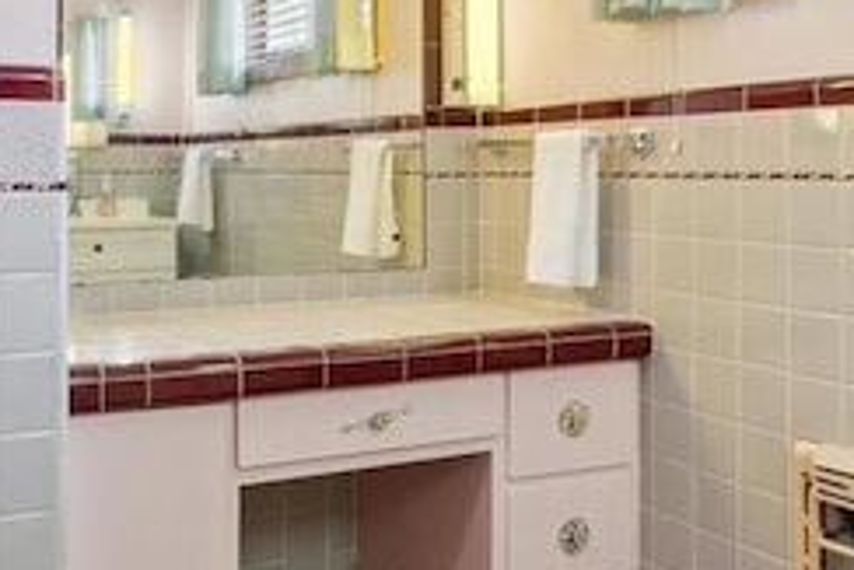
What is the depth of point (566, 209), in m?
2.20
